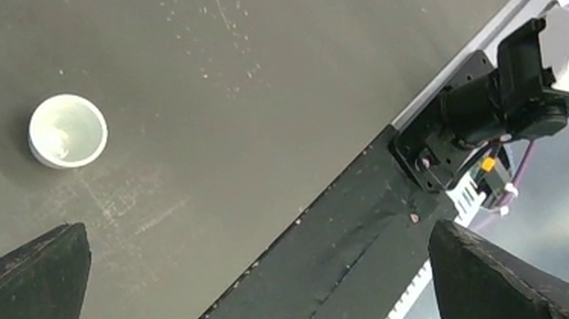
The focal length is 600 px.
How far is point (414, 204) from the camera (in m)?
0.55
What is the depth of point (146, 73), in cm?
43.7
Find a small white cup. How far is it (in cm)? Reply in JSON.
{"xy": [67, 128], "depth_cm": 38.0}
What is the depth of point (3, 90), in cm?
38.0
